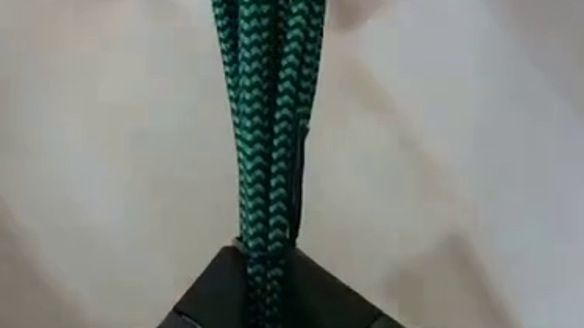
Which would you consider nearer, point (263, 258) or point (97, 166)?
point (263, 258)

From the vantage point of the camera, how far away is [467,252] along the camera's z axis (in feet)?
0.54

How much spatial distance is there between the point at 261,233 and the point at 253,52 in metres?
0.03

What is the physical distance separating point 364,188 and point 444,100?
38 mm

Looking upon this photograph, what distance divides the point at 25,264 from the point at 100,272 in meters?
0.03

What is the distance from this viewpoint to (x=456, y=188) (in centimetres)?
16.7

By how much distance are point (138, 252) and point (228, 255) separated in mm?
73

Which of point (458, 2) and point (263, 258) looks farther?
point (458, 2)

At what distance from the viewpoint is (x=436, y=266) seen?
6.47 inches

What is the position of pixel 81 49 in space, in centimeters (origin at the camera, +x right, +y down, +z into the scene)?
(-7.1, -3.9, 16.5)

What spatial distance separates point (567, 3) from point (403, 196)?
0.08 metres

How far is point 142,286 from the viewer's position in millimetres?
158

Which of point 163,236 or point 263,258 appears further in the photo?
point 163,236

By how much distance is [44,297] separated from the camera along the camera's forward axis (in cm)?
15.6

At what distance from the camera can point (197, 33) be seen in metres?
0.17

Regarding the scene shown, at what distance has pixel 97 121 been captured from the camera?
163 mm

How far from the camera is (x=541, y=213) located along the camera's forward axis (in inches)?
6.61

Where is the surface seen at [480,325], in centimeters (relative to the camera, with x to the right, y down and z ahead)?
(5.8, 5.1, 16.3)

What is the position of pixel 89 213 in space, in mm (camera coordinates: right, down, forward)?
(-67, 16, 160)

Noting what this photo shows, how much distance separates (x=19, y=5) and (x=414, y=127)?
5.48 inches

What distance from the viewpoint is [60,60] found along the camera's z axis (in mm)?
165
